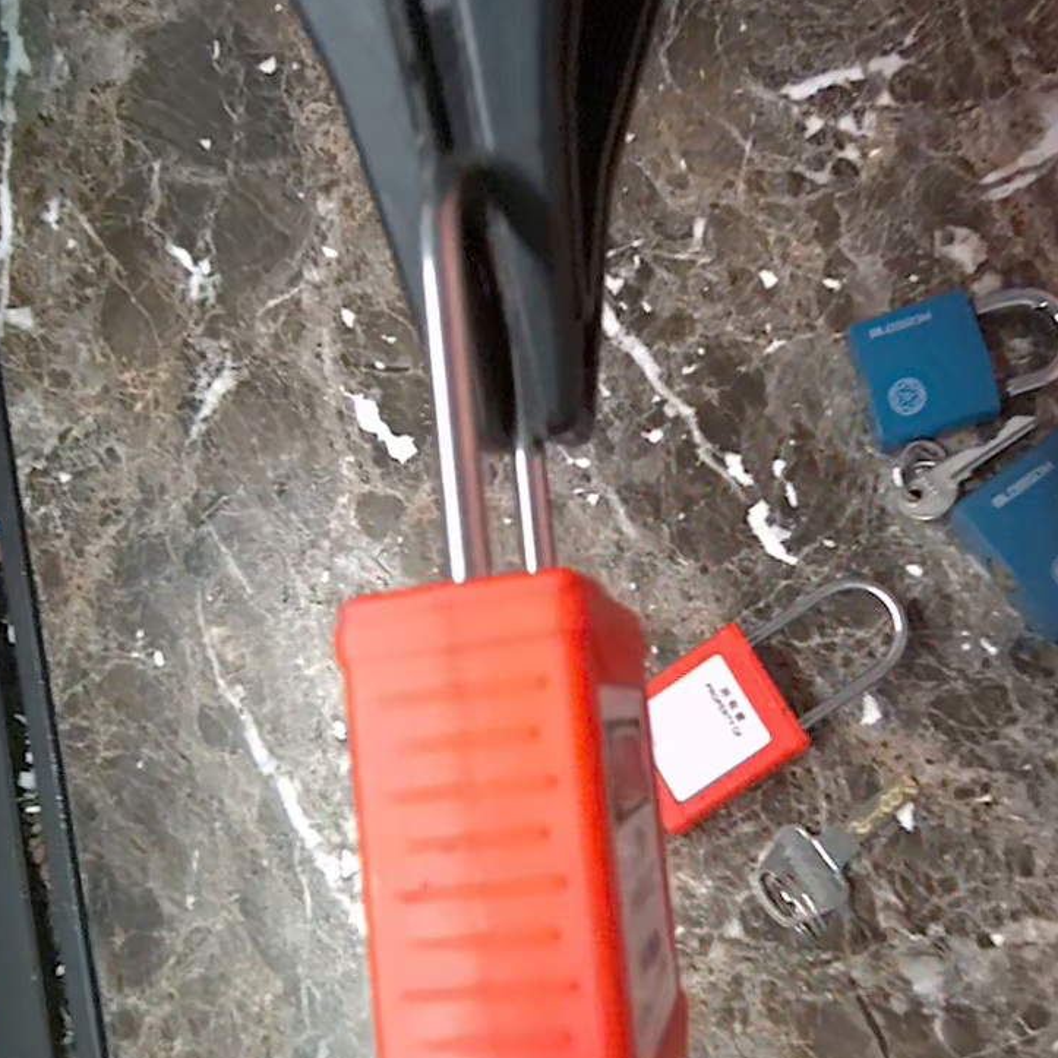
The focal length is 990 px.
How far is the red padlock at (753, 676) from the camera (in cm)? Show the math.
Physical size ≈ 3.8 cm
Edge pixels: (721, 631), (806, 748)
Apparent size = √((806 - 721)² + (748 - 631)²) = 145 px
Depth = focal length × physical size / apparent size = 990 × 3.8 / 145 = 25.9 cm
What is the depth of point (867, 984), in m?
0.27
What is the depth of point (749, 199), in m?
0.32
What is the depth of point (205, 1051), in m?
0.31
